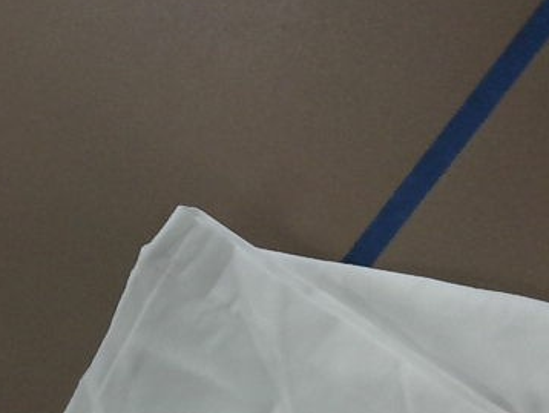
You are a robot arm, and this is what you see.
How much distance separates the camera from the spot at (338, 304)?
Estimated at 10.1 inches.

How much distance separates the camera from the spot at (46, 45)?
Estimated at 11.9 inches.

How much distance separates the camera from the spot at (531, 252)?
Estimated at 9.9 inches.

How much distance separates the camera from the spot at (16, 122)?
Estimated at 11.8 inches.

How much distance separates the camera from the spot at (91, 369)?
Estimated at 10.8 inches.

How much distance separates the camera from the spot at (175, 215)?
Estimated at 10.8 inches.

